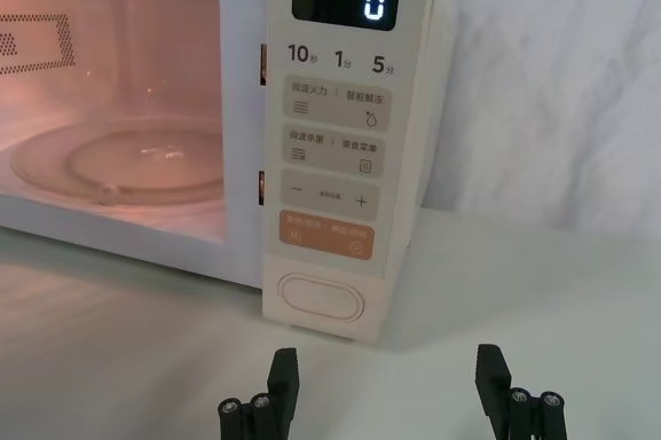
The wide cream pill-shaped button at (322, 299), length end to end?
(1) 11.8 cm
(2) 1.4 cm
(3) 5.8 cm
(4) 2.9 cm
3
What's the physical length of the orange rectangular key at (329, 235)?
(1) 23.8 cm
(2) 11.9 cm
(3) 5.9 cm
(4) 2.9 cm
3
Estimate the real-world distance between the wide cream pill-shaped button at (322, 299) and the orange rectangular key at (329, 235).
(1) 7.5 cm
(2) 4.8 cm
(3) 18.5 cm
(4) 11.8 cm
2
